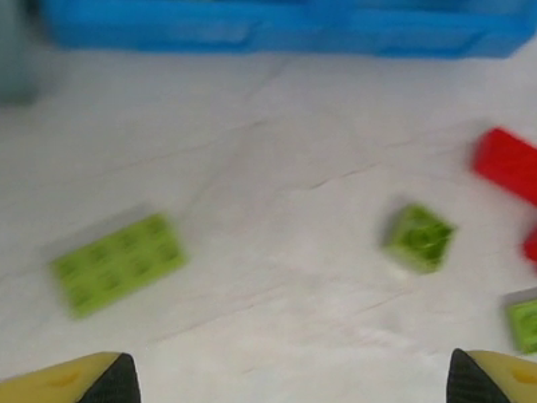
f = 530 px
### I want to know how far the green brick near 118,260 is from the camera. [inches]
10.7

### Across, is the green brick near 118,260 bigger than 2 in?
No.

### Determine the length of the green brick near 118,260. [inches]
2.4

